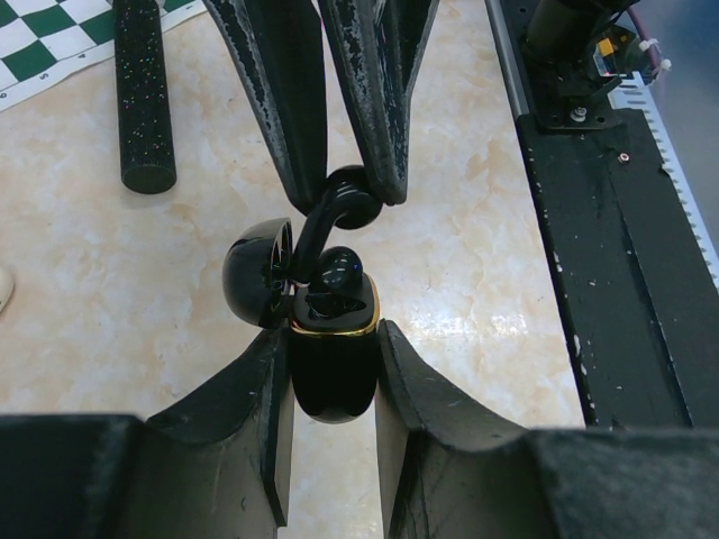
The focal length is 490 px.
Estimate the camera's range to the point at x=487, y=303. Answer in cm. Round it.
About 35 centimeters.
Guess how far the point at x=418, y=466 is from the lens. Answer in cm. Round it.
Looks like 6 centimeters.
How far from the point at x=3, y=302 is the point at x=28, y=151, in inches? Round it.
Somewhere around 5 inches.
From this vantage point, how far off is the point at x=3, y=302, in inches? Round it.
About 12 inches from the camera.
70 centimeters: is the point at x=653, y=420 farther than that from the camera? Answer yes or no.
No.
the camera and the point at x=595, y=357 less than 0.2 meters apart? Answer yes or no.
No.
